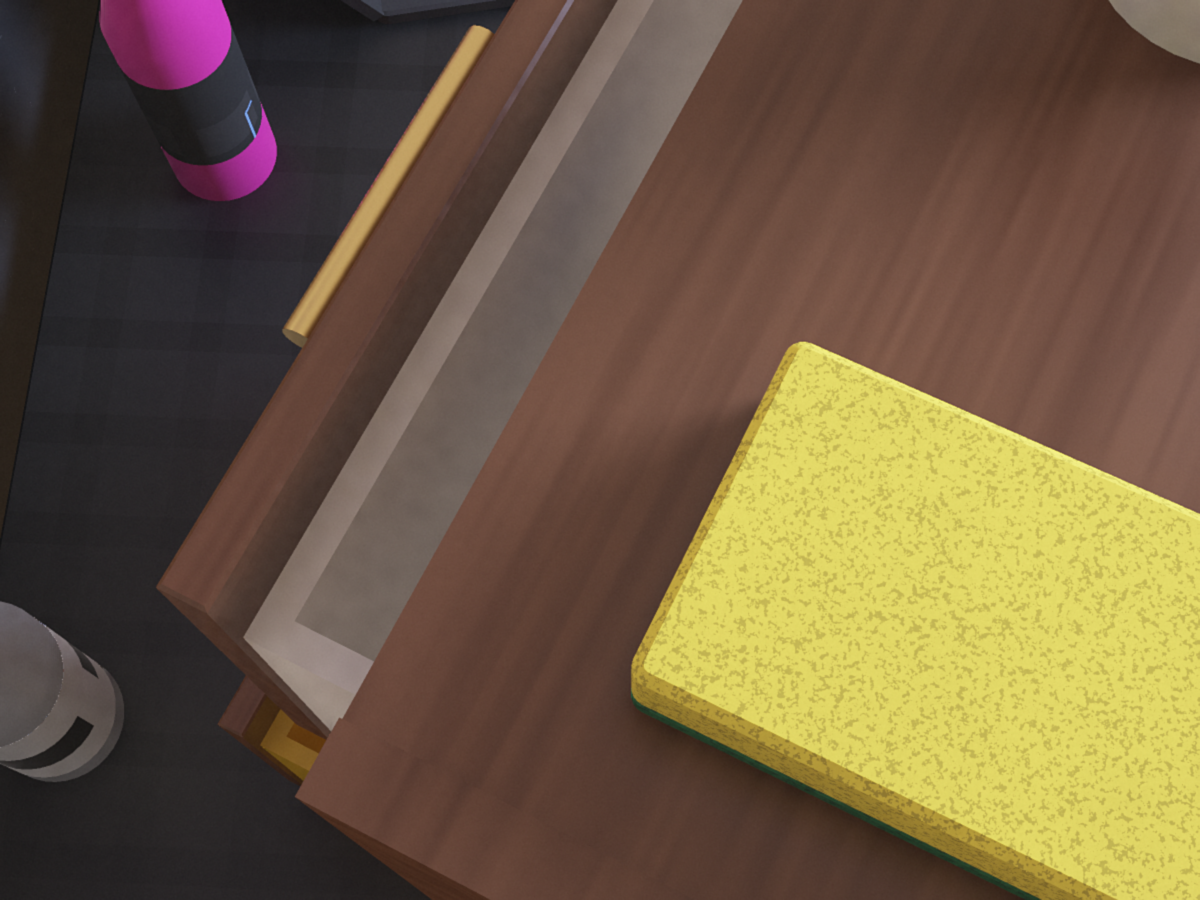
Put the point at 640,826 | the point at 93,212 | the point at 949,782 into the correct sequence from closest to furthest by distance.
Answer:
the point at 949,782 < the point at 640,826 < the point at 93,212

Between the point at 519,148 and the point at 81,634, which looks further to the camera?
the point at 81,634

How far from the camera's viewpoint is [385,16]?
3.132ft

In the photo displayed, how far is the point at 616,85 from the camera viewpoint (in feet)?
1.33

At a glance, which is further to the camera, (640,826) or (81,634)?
(81,634)

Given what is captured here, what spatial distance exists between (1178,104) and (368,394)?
181 mm

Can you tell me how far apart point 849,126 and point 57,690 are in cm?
52.1

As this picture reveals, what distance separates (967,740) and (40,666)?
54.5 cm

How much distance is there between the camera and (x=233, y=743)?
2.688 feet

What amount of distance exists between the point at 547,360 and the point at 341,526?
0.07 metres

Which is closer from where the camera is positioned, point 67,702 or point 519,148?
point 519,148

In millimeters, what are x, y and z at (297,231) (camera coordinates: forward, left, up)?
(918, 170, 123)

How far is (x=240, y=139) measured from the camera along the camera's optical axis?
0.88 meters

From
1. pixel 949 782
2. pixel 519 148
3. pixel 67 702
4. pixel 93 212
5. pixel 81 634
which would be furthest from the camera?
pixel 93 212

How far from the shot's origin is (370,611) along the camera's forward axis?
405 mm

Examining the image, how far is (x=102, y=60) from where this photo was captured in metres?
0.96

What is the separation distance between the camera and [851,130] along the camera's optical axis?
13.22 inches

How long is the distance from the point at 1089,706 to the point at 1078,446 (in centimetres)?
6.2

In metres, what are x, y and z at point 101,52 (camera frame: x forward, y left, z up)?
(0.960, 0.294, 0.234)

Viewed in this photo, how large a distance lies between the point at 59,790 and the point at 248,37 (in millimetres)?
444

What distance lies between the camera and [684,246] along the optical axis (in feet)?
1.07

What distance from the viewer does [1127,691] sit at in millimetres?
269

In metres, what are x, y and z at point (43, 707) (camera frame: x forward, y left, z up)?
(0.721, 0.246, -0.114)
